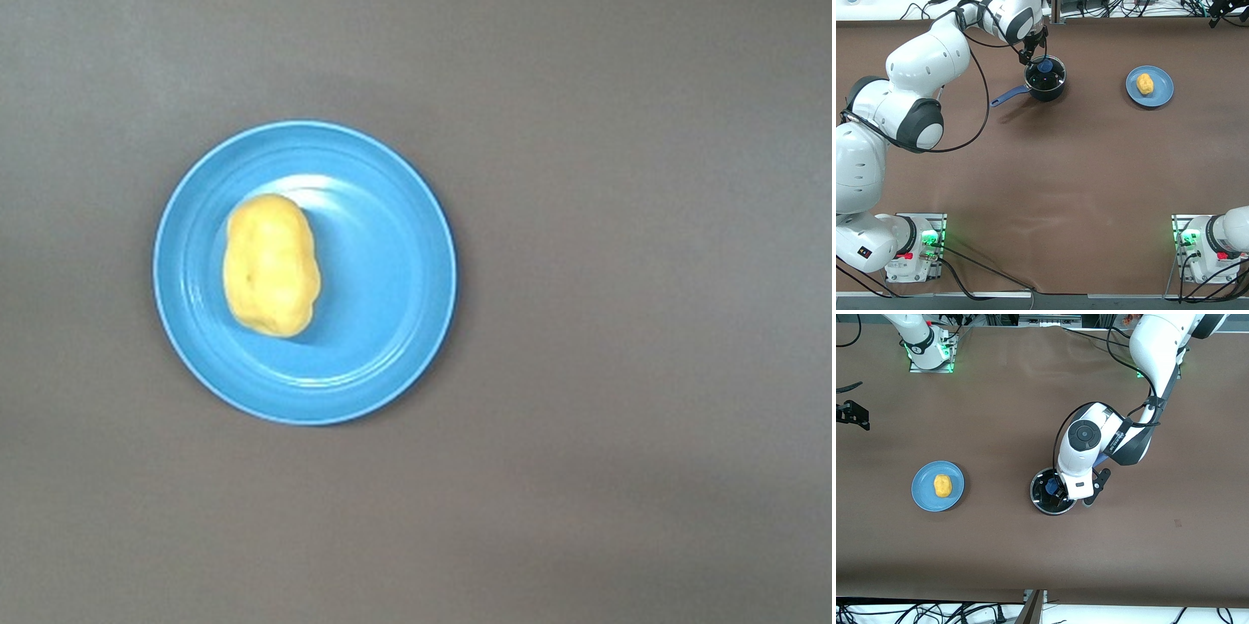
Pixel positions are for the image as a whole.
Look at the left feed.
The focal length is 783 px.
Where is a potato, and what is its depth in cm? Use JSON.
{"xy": [270, 268], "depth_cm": 48.0}
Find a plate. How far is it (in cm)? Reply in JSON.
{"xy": [397, 311], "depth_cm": 52.9}
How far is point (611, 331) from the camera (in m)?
0.540
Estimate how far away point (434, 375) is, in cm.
54.4
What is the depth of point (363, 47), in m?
0.511
